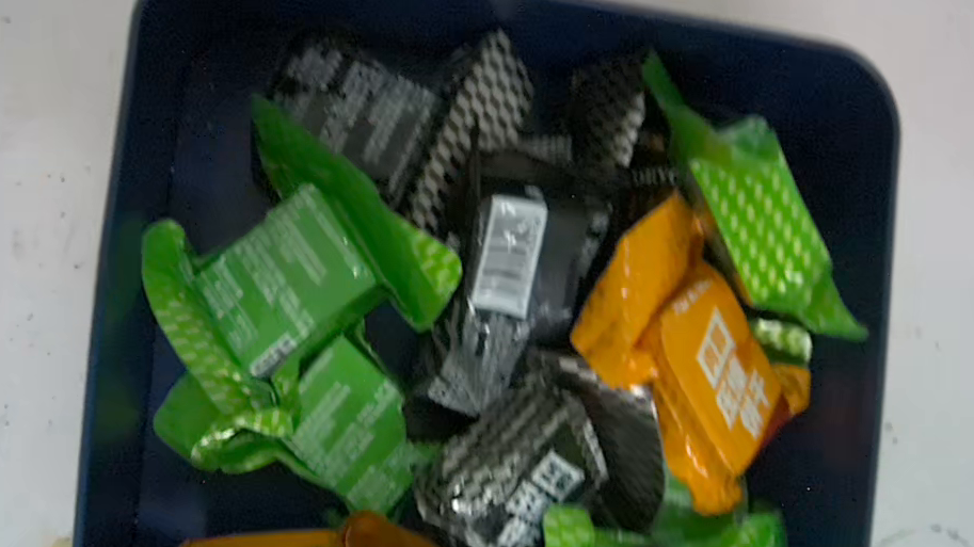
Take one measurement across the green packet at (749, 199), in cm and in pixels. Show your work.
Physical size ≈ 2.2 cm
Opposite edges: (708, 218), (793, 179)
Size in the image = √((793 - 708)² + (218 - 179)²) = 94 px
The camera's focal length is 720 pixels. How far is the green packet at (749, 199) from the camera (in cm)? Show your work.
Distance = focal length · physical size / size in the image = 720 · 2.2 / 94 = 16.9 cm
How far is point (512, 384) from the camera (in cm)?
19.2
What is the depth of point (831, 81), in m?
0.18
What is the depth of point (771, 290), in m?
0.18
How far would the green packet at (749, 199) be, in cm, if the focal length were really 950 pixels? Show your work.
Distance = focal length · physical size / size in the image = 950 · 2.2 / 94 = 22.2 cm
